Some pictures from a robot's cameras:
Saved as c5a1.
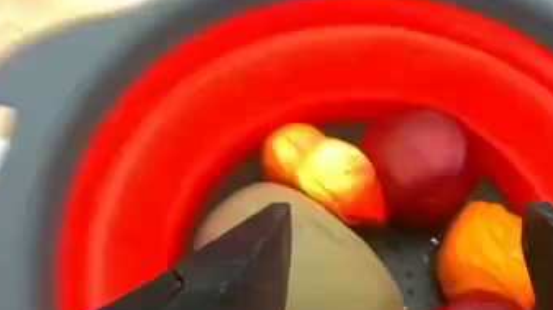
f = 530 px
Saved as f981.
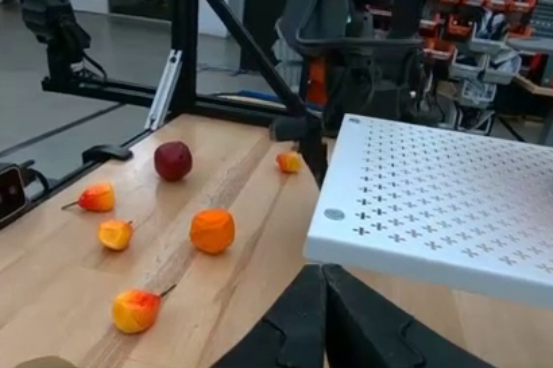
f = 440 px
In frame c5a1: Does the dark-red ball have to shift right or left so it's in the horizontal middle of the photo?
left
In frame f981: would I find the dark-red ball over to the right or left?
left
